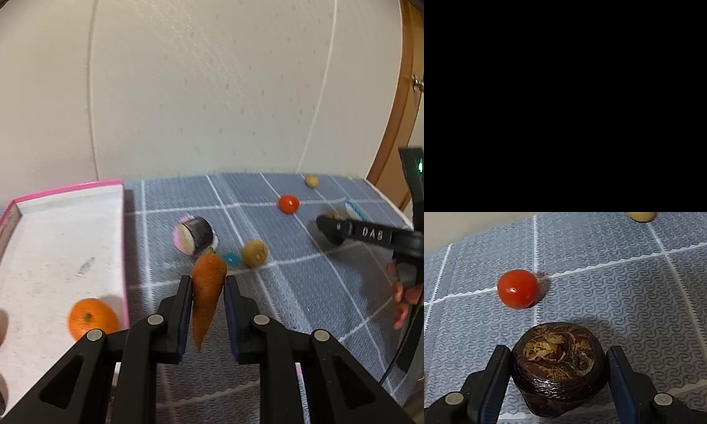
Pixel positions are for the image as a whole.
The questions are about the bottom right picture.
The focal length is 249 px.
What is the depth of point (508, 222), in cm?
26.7
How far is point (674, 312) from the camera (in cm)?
14.5
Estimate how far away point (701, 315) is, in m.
0.138
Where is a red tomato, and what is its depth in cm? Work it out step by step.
Pixel: (518, 288)
Edge pixels: (497, 292), (541, 286)
Span in the image = √((541 - 497)² + (292 - 286)²) = 44 px
Actual span ≈ 3.2 cm
Distance from the camera = focal length · actual span / span in the image = 249 · 3.2 / 44 = 18.1 cm
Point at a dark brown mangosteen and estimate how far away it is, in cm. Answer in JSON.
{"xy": [560, 370], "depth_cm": 10.3}
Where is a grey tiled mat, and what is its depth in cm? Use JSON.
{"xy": [640, 295], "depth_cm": 16.1}
